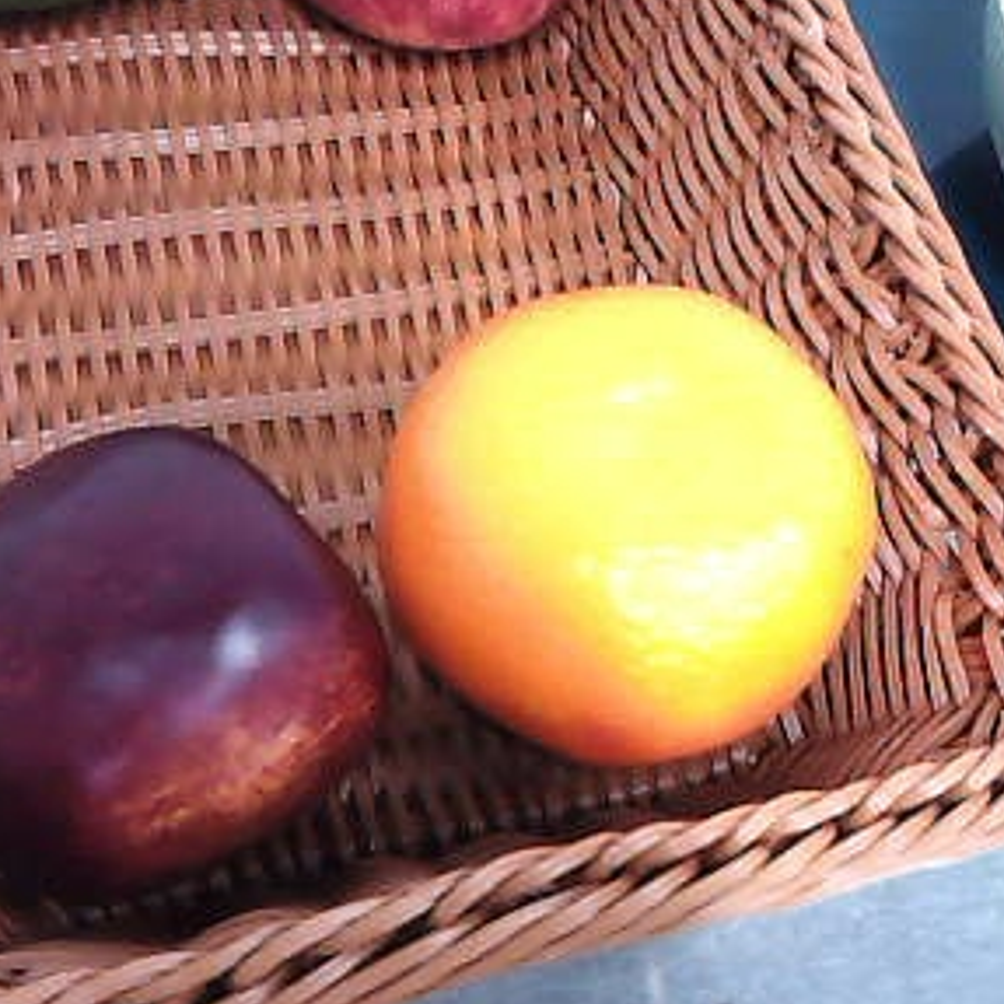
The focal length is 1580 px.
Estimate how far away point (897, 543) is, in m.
0.27
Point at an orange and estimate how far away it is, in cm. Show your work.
Location: (627, 488)
Endpoints: (457, 350), (798, 692)
Apparent size = √((798 − 457)² + (692 − 350)²) = 483 px
Actual size ≈ 7.4 cm
Depth = focal length × actual size ÷ apparent size = 1580 × 7.4 ÷ 483 = 24.2 cm
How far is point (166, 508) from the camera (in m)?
0.21
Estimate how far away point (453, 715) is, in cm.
27.3
